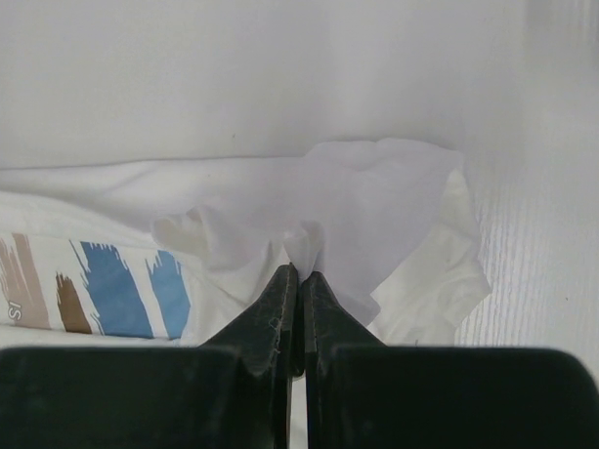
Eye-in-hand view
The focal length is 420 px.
Camera distance of the point at x=419, y=306? Tell me briefly.

Roughly 11.5 inches.

how much farther is the point at x=215, y=314 compared to the point at x=424, y=381
Tell me briefly.

Estimated 11.3 inches.

How far back from the lens is the point at x=75, y=162? Tell me briefly.

Estimated at 13.8 inches.

Depth estimate for the point at x=372, y=67, please. Answer in a sentence.

It's 11.7 inches away.

I want to know how far the point at x=575, y=230 is from the camera. Tell me briefly.

Roughly 10.7 inches from the viewpoint.

How far is the point at x=130, y=63 from me, looking through this camera? Tell me briefly.

13.3 inches or so.

So how far is the point at x=130, y=63 from the point at x=75, y=162? Tell me briefly.

About 3.6 inches, straight-line.

For the log: distance between the point at x=424, y=381 and the point at x=215, y=314? Tell me briefly.

Approximately 11.9 inches.

